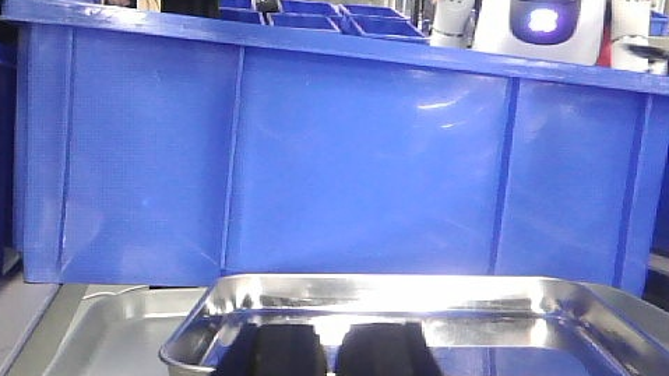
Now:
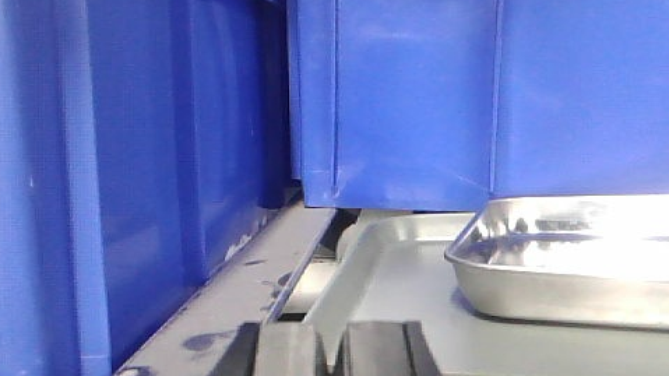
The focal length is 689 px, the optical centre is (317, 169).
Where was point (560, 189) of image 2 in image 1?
[285, 266]
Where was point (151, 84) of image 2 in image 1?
out of view
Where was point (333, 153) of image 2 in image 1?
[60, 226]
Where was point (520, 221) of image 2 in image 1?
[246, 297]
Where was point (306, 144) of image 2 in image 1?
[31, 216]
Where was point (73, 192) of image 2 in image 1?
out of view
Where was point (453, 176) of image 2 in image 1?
[185, 252]
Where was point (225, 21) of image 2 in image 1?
out of view
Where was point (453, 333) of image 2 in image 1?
out of view
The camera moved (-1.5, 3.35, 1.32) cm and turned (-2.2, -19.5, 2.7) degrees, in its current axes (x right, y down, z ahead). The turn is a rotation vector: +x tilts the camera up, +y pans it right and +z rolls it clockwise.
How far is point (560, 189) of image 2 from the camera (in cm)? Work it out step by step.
In image 1: (285, 266)
Lens distortion: small
With the camera's turn undone = (285, 266) rotated by (2.2, 19.5, -2.7) degrees = (529, 238)
Disparity in y = 238 - 189 = 49 px
Pixels from centre = 238 - 169 = 69 px
Depth = (focal length · move down - pixels from centre · move ahead) / disparity = (689 · 3.35 - 69 · 1.32) / 49 = (2308.15 - 91.08) / 49 = 2217.07 / 49 = 45.2 cm
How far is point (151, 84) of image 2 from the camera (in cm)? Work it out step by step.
In image 1: out of view, so can't triangulate
Depth by eye ≈ 27.7 cm
